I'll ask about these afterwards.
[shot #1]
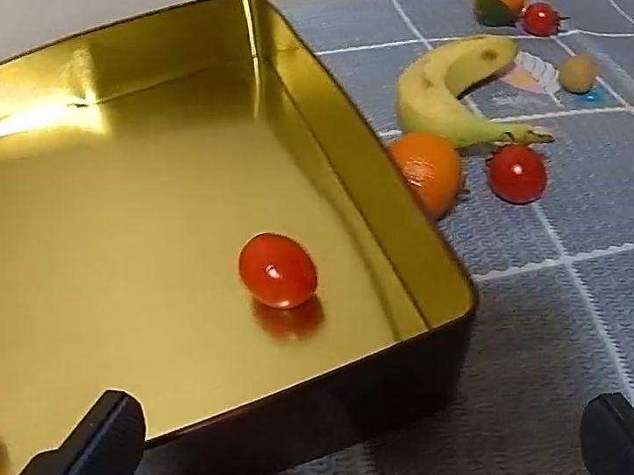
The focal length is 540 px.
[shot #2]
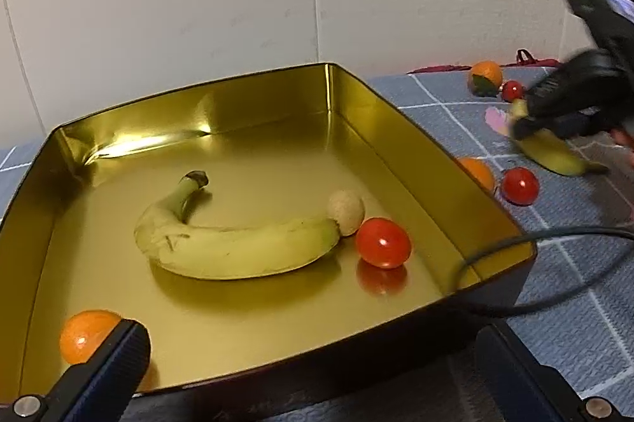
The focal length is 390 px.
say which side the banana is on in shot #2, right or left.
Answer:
left
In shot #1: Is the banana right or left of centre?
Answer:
right
